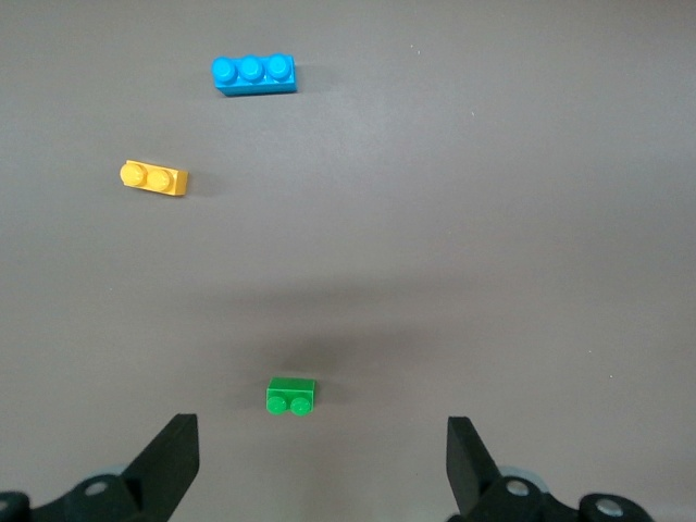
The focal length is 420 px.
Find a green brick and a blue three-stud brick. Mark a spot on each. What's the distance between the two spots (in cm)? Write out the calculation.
Green brick: pixel (290, 394), depth ≈ 56.4 cm
Blue three-stud brick: pixel (250, 75), depth ≈ 48.1 cm
Offset across the image ≈ 39.2 cm
Depth offset = 56.4 - 48.1 = 8.3 cm
Total distance = √(offset across the image² + depth offset²) = √(39.2² + 8.3²) = 40.1 cm
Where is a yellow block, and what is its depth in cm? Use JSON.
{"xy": [156, 178], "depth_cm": 50.6}
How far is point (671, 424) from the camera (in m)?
0.635
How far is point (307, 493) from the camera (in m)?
0.633
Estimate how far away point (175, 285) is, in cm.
57.3
